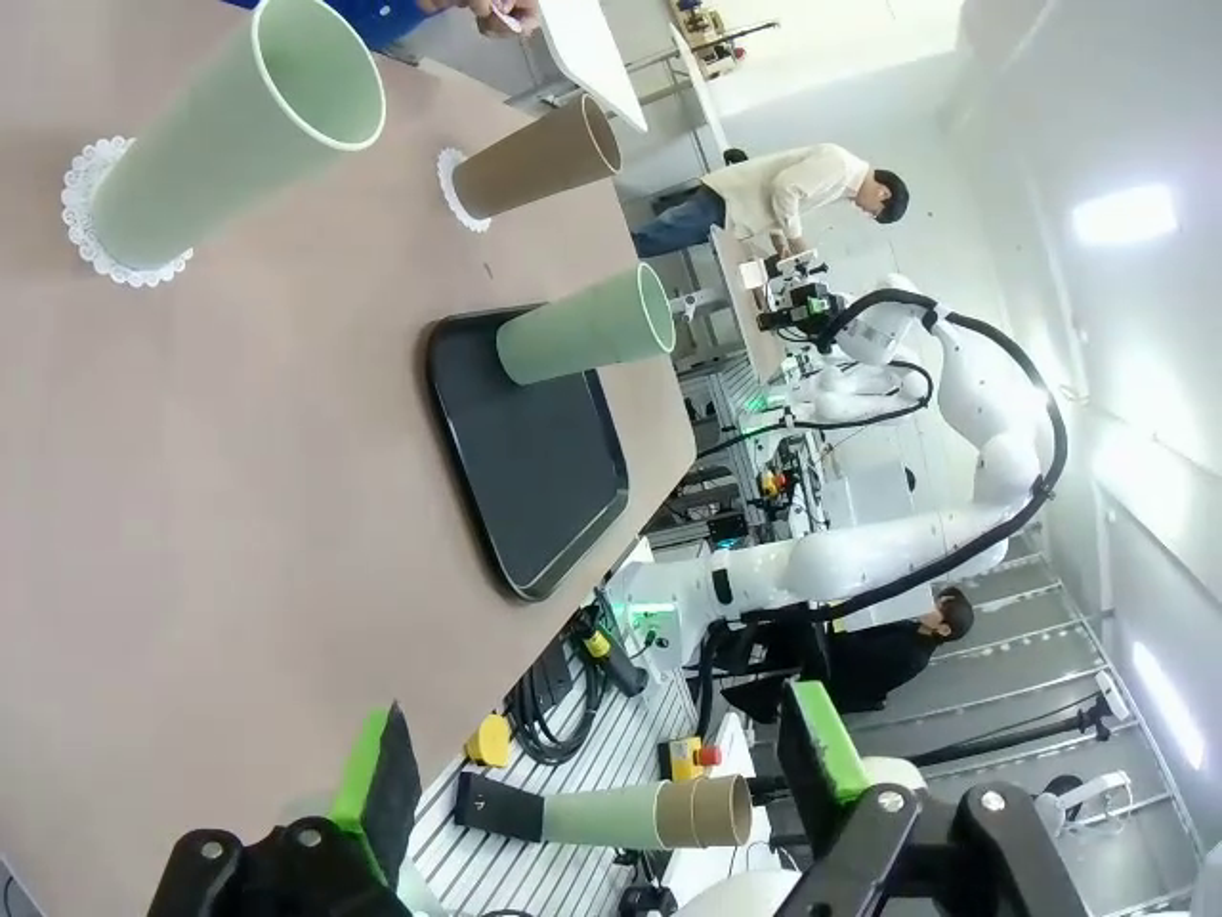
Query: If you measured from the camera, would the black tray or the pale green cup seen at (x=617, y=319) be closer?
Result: pale green cup
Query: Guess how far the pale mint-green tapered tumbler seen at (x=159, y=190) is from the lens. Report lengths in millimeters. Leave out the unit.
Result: 258
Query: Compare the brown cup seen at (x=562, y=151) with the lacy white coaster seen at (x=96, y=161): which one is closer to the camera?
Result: lacy white coaster
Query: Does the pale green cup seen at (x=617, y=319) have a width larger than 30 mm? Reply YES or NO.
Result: YES
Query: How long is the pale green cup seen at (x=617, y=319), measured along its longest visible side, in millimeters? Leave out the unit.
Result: 170
